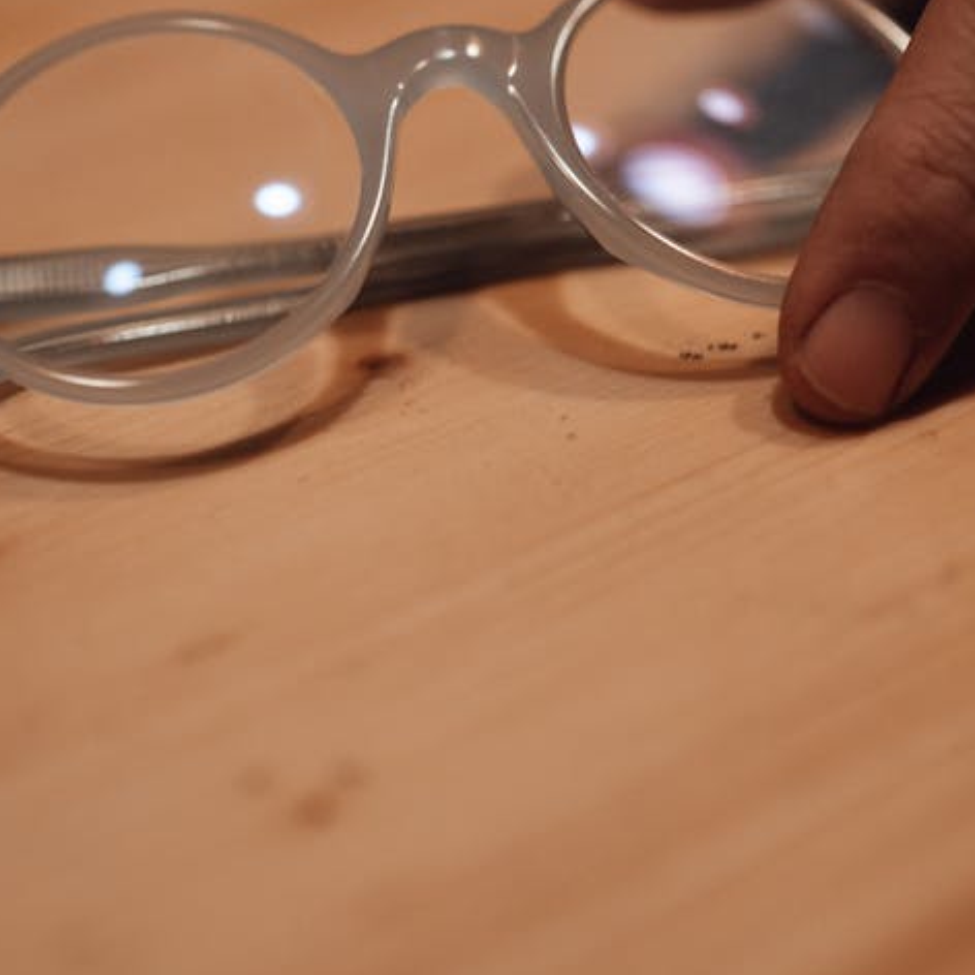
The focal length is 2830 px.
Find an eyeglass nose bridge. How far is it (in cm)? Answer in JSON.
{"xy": [449, 65], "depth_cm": 31.1}
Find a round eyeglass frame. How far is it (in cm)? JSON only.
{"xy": [372, 135], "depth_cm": 30.7}
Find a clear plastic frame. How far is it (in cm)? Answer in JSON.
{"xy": [312, 137], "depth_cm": 32.9}
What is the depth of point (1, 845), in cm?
25.3
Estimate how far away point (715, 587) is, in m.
0.271
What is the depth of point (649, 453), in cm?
28.6
